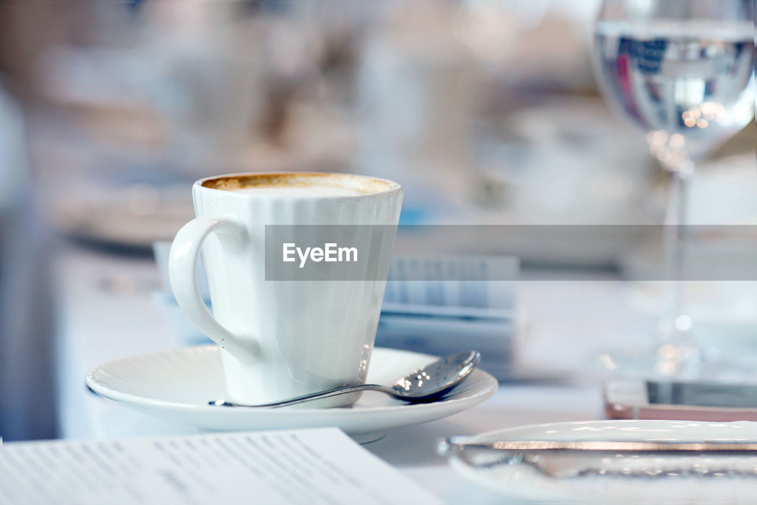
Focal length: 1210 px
(1) Does the gap between the lens and the silver cutlery at [403, 386] exceed 20 cm? True or false?
Solution: true
(2) Farther one, point [248, 362] or point [643, 302]?
Solution: point [643, 302]
(3) What's the distance to the spoon handle at [312, 396] from the camera position (cm)?
Solution: 44.8 cm
(4) Depth of the white plate at [204, 381] from the viewer (cm)?
Solution: 49.8 cm
(5) In this picture, how far from the camera is the white ceramic mug (cm)?
Solution: 45.0 cm
(6) What's the z-distance of point [312, 274] from the camera (cm)?
Solution: 44.7 cm
(7) how far away is point [333, 209] from the camera in this shot
Measure in cm.
Solution: 44.0 cm
(8) What is the Euclidean distance between the white ceramic mug at [273, 309] and the spoon handle at [312, 396] (cm)?
Solution: 3.5 cm
